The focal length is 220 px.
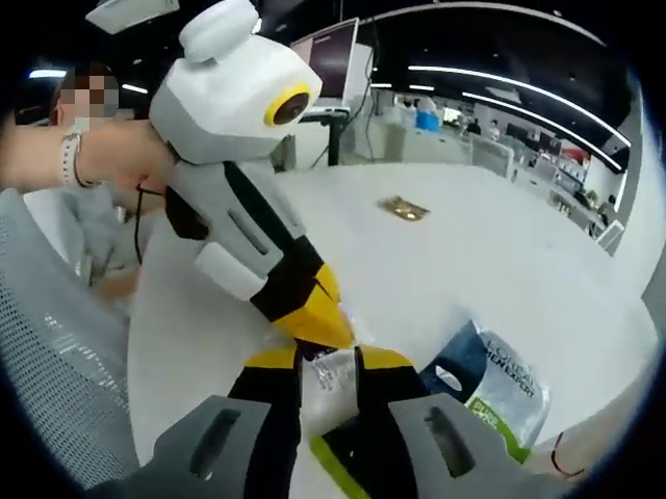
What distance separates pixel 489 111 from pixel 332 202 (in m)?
5.026

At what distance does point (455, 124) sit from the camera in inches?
135.94

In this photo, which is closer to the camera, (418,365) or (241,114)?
(241,114)

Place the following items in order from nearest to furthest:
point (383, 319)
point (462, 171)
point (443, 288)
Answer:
point (383, 319)
point (443, 288)
point (462, 171)

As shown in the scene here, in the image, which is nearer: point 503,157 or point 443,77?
point 503,157

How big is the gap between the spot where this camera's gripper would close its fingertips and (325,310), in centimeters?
3.3

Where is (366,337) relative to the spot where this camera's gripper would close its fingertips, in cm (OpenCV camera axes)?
(1.5, 0.4, 1.5)

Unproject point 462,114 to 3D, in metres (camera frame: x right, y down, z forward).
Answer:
(2.765, -2.821, 3.315)

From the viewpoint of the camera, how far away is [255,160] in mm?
128

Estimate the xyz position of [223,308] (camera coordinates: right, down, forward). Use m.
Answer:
(-0.083, 0.045, 0.155)

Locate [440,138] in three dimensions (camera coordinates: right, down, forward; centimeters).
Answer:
(124.7, -125.4, 201.5)

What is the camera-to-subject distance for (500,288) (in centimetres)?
18.0

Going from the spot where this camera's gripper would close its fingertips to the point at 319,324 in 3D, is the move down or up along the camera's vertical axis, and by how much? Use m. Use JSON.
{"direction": "up", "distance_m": 0.018}

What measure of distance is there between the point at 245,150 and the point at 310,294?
8.3cm

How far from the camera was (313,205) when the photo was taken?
30.5cm

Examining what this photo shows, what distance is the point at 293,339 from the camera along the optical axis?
0.139 metres

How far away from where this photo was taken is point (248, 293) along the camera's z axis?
93 millimetres

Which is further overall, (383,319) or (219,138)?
(383,319)

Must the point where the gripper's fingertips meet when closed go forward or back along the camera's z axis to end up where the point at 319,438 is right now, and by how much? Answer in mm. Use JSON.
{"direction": "back", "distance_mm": 41}

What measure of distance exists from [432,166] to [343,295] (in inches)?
22.54

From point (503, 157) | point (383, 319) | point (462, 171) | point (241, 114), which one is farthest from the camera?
point (503, 157)

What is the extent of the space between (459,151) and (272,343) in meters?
2.449

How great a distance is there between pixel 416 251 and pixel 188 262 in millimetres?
242

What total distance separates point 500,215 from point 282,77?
17.56 inches

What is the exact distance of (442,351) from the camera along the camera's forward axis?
12.8cm

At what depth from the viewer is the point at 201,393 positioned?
0.323 ft

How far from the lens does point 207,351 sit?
0.123 metres
